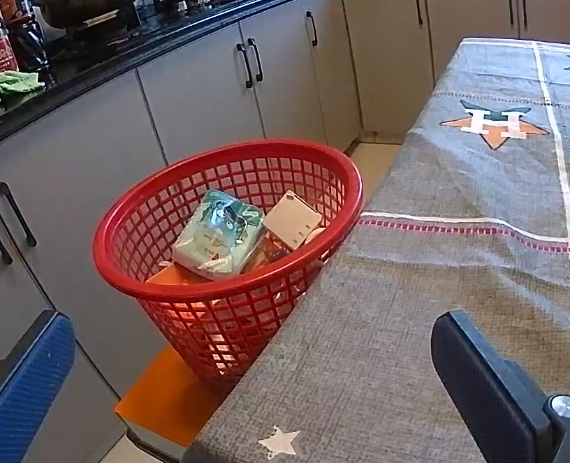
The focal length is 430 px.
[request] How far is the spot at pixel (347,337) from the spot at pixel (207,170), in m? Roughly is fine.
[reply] About 0.25 m apart.
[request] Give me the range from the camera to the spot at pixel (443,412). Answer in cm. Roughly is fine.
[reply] I'd estimate 16 cm.
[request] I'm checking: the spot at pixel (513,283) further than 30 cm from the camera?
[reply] no
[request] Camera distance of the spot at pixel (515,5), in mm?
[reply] It's about 1265 mm away.
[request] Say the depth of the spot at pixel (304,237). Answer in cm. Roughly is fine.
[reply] The camera is 32 cm from the spot at pixel (304,237).
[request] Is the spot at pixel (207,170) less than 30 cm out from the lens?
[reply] no
